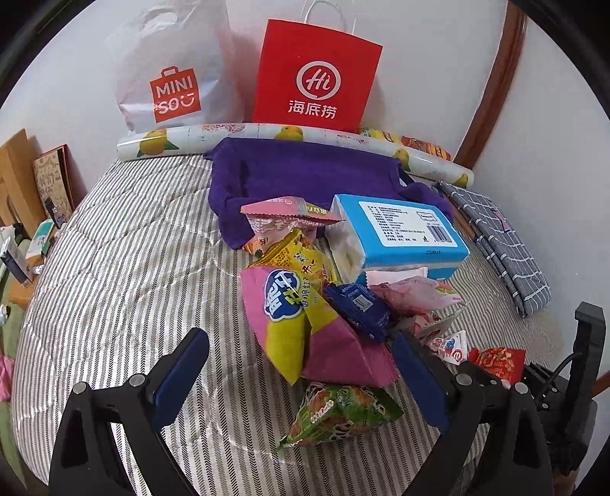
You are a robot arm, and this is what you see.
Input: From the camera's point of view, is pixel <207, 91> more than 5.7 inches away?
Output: Yes
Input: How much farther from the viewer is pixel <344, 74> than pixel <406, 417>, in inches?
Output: 7.1 inches
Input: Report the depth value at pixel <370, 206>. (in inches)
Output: 9.0 inches
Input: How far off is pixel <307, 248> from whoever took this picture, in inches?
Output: 6.9 inches
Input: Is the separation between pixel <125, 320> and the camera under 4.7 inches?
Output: No
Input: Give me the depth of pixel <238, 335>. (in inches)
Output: 6.9 inches
